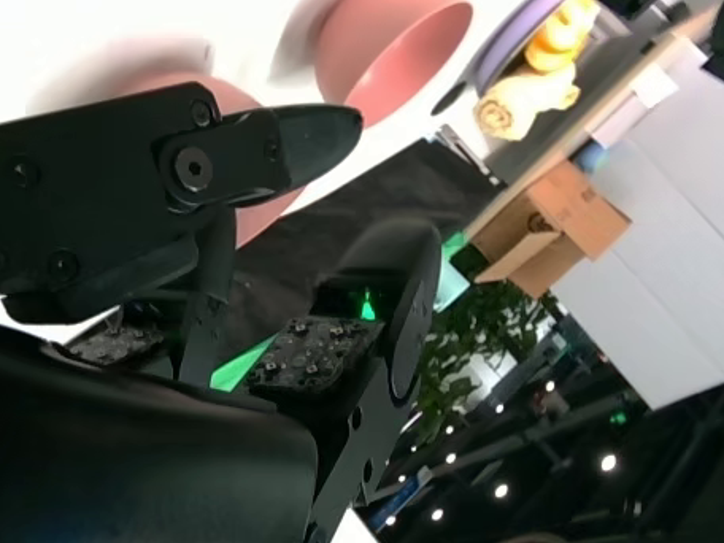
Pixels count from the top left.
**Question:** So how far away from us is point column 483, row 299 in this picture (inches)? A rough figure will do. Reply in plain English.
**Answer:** Looking through the camera, point column 483, row 299 is about 160 in away.

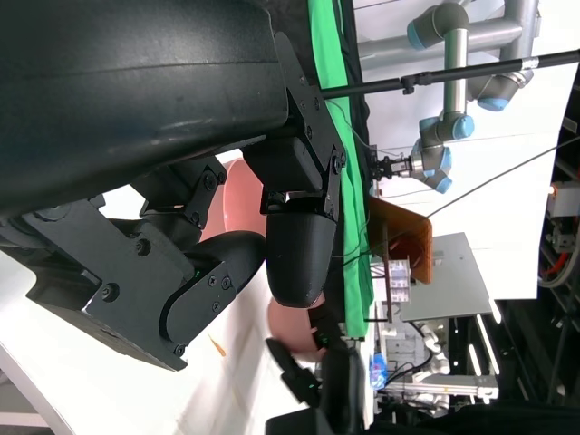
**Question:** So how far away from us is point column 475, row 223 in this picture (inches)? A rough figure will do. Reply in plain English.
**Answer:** Looking through the camera, point column 475, row 223 is about 93 in away.

